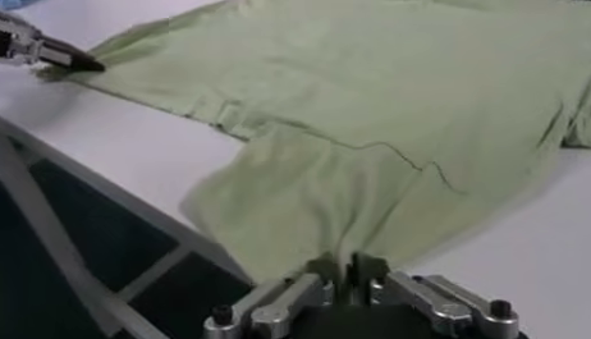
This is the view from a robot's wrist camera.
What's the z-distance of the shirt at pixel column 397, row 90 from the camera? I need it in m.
0.396 m

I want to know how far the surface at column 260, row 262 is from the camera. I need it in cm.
24.5 cm

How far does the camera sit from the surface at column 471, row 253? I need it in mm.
236 mm

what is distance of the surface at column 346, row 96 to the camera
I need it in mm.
396 mm

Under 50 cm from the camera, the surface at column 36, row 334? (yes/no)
No

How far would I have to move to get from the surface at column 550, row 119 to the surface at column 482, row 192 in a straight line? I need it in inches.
4.4 in

